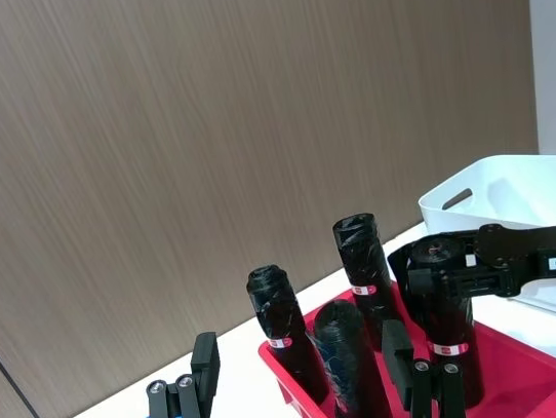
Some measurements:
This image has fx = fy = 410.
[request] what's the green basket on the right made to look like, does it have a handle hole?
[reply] the basket is white, not green, and yes, it has a handle hole
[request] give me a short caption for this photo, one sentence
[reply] a robot arm reaches toward black wrapped cylinders in a red bin, with a white basket nearby.
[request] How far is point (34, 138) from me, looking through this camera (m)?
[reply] 0.462 metres
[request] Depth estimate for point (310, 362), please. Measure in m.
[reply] 0.421 metres
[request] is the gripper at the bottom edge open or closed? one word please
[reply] open
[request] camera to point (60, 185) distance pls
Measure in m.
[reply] 0.483 metres
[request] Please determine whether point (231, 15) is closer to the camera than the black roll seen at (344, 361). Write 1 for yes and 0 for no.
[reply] 0
